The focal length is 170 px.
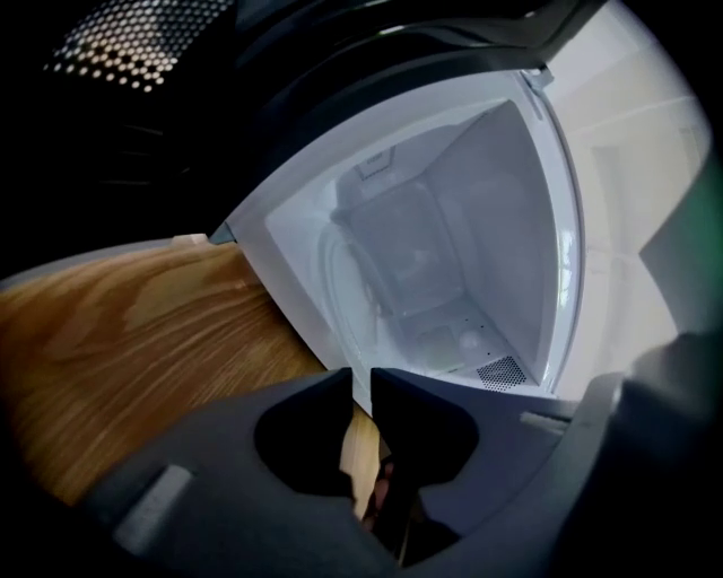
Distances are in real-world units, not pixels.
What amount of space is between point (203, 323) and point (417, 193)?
1.236 ft

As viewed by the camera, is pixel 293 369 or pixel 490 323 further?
pixel 490 323

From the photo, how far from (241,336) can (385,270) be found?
0.32m

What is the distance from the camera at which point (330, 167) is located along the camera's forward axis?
81 millimetres

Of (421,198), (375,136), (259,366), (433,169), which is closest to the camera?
(375,136)

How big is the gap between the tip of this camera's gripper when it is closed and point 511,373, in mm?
227

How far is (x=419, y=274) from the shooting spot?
36.9 centimetres

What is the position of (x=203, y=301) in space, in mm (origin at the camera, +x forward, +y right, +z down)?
(85, -99, 10)

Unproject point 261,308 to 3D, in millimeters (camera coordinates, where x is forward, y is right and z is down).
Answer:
(125, -80, 18)

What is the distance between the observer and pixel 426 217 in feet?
1.07

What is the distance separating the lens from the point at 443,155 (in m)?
0.18

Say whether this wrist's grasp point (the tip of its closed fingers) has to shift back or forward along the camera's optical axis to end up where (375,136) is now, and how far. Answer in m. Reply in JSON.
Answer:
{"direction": "back", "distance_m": 0.039}

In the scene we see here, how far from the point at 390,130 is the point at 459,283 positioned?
0.36m

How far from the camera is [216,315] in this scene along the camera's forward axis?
3.52 inches

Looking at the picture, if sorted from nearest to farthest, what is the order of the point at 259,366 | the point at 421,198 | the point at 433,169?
the point at 259,366
the point at 433,169
the point at 421,198

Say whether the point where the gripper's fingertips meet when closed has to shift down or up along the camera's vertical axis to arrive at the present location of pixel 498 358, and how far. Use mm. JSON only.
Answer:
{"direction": "down", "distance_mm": 56}

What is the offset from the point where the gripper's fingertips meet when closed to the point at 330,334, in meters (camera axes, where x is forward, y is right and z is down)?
(0.021, -0.032, -0.015)

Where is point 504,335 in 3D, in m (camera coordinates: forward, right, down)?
(0.223, 0.233, 0.081)

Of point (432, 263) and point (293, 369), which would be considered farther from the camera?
point (432, 263)

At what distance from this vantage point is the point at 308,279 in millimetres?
120

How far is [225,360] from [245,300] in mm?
47

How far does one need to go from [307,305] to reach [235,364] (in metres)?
0.06

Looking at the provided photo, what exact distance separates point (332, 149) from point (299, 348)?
0.15 metres

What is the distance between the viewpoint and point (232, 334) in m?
0.10

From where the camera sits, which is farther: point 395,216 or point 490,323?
point 395,216

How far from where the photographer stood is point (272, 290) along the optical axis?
11.6 cm

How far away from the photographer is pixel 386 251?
1.194 ft
